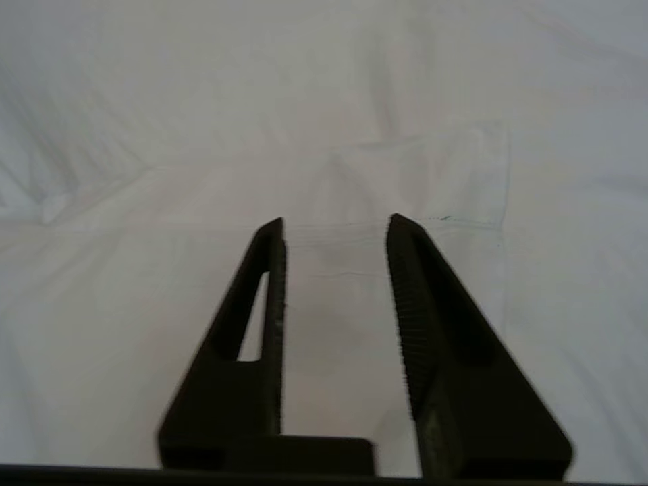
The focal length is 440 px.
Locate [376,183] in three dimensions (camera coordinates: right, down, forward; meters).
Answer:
(0.028, -0.032, 0.239)

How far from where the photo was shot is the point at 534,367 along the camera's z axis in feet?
0.682

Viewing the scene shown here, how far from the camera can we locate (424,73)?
0.860 feet

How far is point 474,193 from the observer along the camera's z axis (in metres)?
0.227

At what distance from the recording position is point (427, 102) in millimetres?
254

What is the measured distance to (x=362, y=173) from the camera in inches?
9.58

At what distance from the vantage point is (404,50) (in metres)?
0.272

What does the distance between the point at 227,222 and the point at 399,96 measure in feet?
0.407

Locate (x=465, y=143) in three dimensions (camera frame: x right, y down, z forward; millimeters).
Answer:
(74, -52, 236)

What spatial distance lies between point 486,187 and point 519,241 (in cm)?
3.1

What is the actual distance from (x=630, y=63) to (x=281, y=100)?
19.6 cm

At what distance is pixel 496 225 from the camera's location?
0.221 meters

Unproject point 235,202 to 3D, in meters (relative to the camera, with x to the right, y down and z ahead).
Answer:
(-0.052, -0.024, 0.255)

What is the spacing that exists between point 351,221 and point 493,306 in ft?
0.266

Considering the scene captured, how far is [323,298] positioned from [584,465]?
0.143 meters

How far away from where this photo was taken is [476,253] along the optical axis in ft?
0.715

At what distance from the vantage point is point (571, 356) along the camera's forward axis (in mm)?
211

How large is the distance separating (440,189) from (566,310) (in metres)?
0.083
